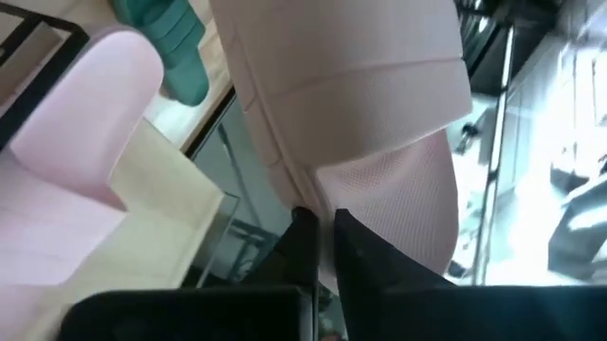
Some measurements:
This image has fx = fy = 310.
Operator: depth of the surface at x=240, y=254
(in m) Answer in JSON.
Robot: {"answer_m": 3.37}
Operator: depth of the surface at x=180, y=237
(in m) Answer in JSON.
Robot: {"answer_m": 0.48}
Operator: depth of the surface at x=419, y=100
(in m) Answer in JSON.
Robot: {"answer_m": 0.11}
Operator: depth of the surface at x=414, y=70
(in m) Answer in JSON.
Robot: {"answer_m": 0.11}
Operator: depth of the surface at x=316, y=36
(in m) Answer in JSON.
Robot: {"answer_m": 0.10}
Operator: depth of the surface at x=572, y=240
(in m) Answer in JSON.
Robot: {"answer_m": 2.33}
